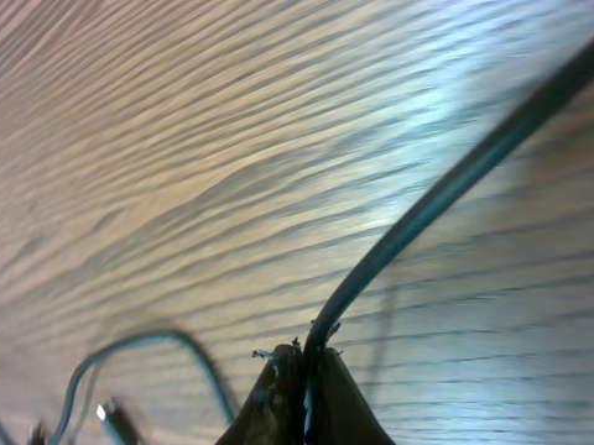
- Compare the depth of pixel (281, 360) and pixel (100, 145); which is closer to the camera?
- Pixel (281, 360)
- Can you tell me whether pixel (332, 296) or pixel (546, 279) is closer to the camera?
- Pixel (546, 279)
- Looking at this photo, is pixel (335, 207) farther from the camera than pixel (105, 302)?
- Nope
